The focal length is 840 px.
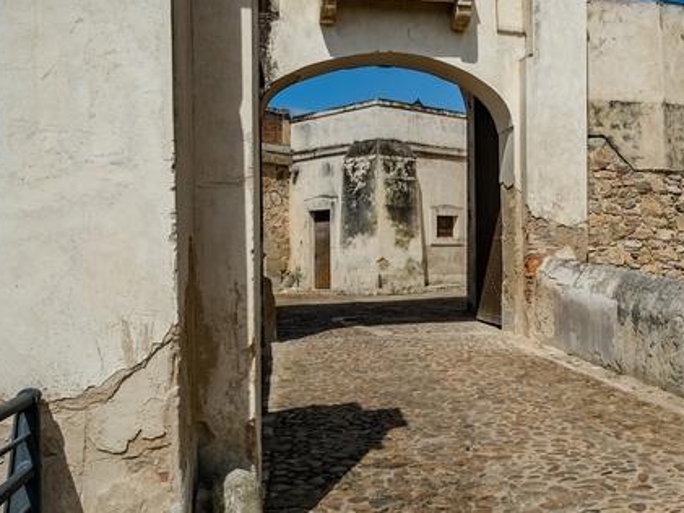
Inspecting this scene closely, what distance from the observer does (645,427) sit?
5654 mm

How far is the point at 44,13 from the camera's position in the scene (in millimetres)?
3376

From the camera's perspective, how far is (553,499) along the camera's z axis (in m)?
4.41

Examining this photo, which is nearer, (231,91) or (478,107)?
(231,91)

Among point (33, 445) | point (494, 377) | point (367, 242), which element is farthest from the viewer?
point (367, 242)

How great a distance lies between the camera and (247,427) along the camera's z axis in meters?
4.15

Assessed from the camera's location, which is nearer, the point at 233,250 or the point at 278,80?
the point at 233,250

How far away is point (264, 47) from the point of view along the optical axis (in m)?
10.2

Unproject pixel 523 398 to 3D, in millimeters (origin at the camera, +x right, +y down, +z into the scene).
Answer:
(1513, 1195, 6873)

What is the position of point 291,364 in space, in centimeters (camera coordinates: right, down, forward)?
(-44, 114, 937)

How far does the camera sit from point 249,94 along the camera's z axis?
4125 millimetres

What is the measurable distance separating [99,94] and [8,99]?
0.28 metres

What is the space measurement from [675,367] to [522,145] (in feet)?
15.1

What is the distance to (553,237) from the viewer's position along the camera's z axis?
10502mm

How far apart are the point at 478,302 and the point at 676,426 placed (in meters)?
6.77

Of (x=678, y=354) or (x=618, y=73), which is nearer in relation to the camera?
(x=678, y=354)

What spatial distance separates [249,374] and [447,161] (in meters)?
18.1

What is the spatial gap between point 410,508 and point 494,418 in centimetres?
190

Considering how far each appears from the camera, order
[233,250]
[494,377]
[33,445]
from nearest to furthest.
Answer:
[33,445] → [233,250] → [494,377]

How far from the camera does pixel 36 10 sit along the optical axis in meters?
3.37

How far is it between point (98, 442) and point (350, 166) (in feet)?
59.4

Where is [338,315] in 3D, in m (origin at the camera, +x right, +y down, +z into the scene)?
(0.05, 0.94, 13.80)

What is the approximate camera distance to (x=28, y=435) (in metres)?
3.26
